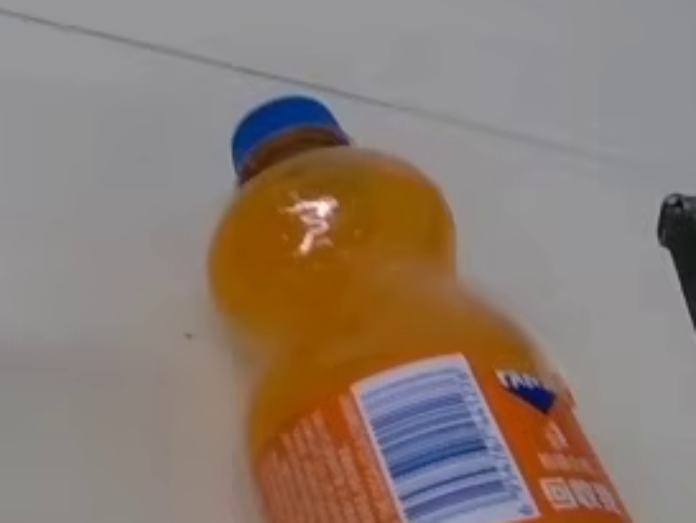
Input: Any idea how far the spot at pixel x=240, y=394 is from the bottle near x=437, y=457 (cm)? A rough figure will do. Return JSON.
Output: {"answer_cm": 7}
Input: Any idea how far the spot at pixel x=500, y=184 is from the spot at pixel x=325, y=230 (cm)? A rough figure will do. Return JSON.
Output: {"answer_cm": 11}
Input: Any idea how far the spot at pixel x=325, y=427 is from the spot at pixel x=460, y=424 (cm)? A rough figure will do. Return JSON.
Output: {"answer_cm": 2}
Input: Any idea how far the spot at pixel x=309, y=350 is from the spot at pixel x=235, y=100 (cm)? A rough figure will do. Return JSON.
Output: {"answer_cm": 13}
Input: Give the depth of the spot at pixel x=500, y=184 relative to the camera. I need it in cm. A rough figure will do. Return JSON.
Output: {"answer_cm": 30}
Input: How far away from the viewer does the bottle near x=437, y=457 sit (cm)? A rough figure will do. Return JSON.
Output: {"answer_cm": 16}
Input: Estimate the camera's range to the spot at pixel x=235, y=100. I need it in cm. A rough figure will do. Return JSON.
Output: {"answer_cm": 30}
